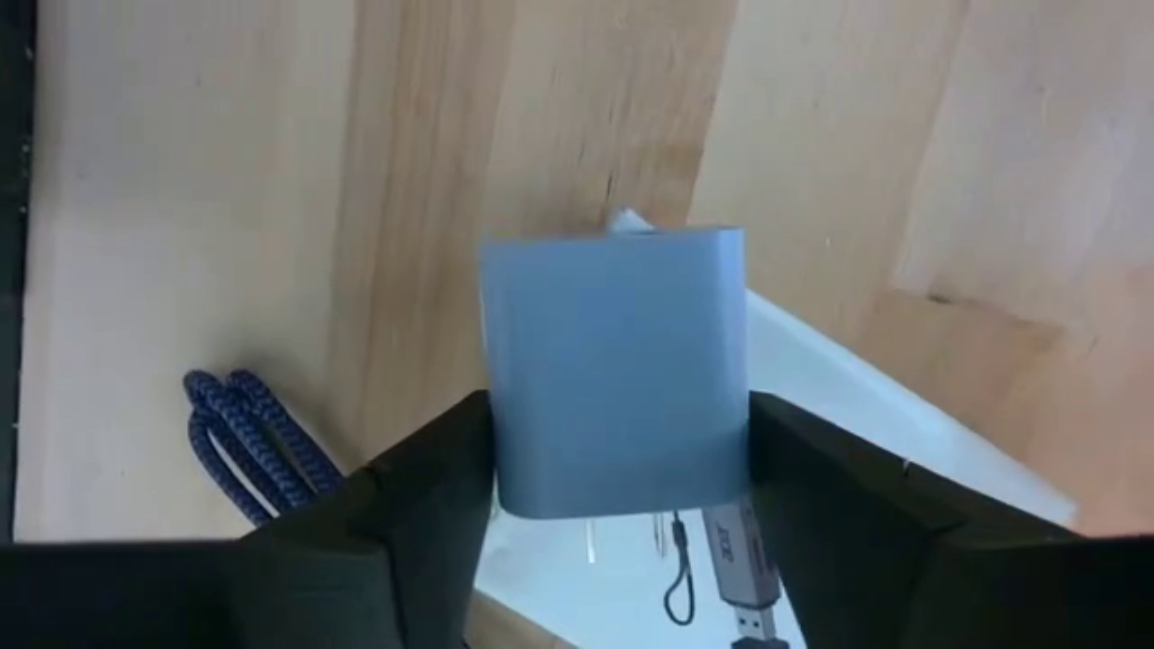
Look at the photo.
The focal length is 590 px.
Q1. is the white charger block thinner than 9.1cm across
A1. Yes

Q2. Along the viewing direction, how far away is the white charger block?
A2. 8.9cm

